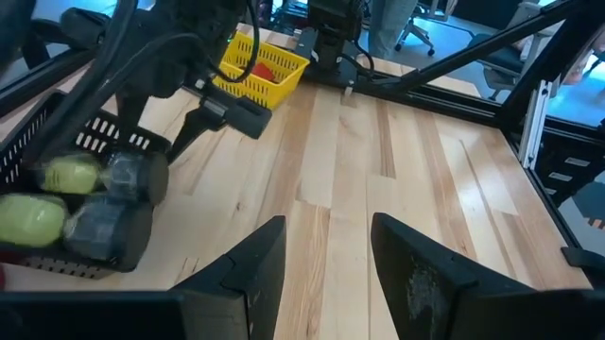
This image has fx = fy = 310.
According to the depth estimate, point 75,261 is 22.2 centimeters from the camera.
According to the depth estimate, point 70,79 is 43.2 centimeters from the camera.
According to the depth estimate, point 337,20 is 48.5 centimeters from the camera.
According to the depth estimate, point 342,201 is 37.3 centimeters from the camera.
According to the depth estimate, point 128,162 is 25.1 centimeters from the camera.
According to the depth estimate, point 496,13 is 325.8 centimeters from the camera.
